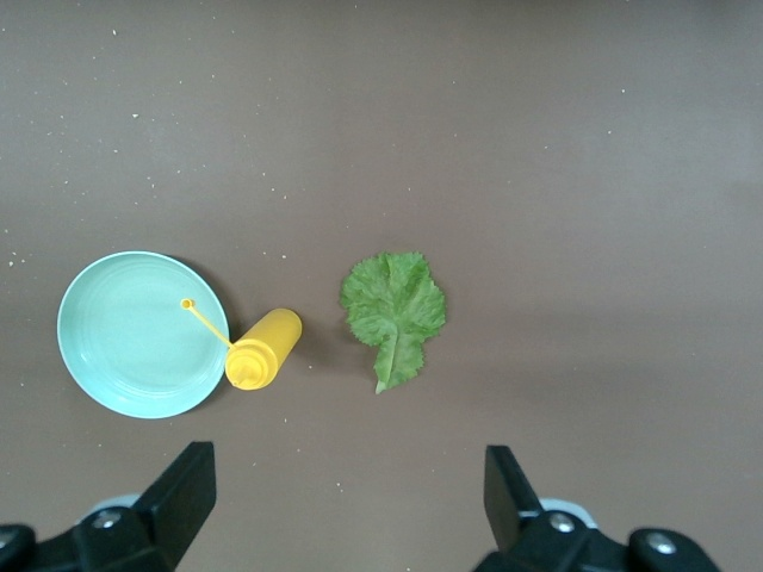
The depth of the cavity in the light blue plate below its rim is 2.0 centimetres.
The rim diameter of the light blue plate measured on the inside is 18.5 centimetres.
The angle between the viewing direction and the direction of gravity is 9°.
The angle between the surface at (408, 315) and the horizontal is 4°.
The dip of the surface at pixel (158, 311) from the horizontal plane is 1°.
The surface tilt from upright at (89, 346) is 66°.
